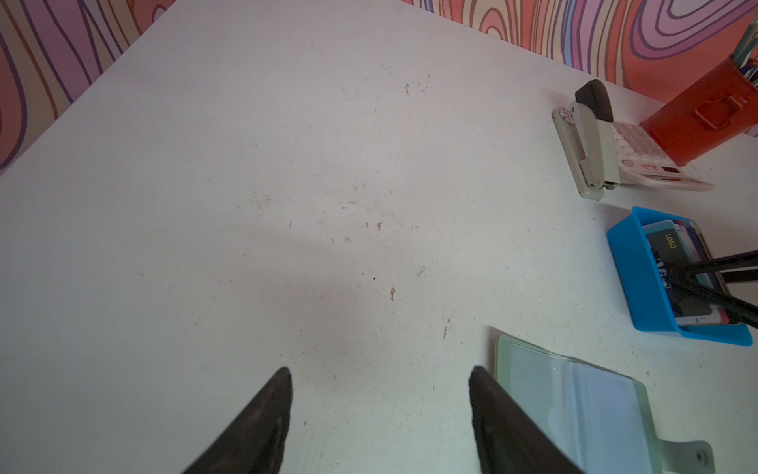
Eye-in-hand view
the blue tray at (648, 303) depth along approach from fingertips (mm)	143
L/R offset from the gripper to the blue tray (mm; use signs: + is right)	271
